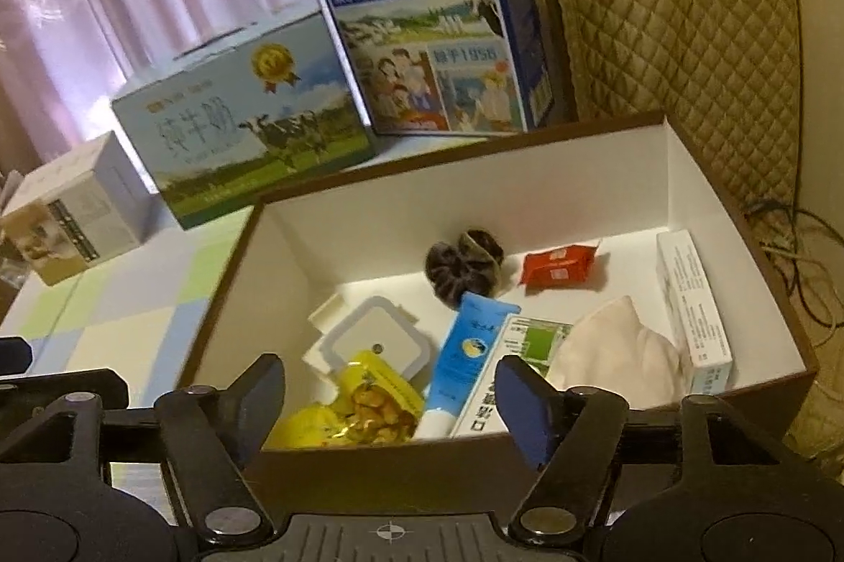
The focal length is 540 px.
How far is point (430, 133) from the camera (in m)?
0.670
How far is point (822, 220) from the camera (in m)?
0.684
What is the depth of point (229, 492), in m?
0.063
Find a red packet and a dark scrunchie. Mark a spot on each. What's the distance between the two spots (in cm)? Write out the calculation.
Red packet: at (561, 266), depth ≈ 40.7 cm
Dark scrunchie: at (469, 266), depth ≈ 43.1 cm
Offset across the image ≈ 7.0 cm
Depth offset = 43.1 - 40.7 = 2.4 cm
Straight-line distance = sqrt(offset across the image^2 + depth offset^2) = sqrt(7.0^2 + 2.4^2) = 7.4 cm
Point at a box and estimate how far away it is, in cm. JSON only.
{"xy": [253, 111], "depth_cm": 60.7}
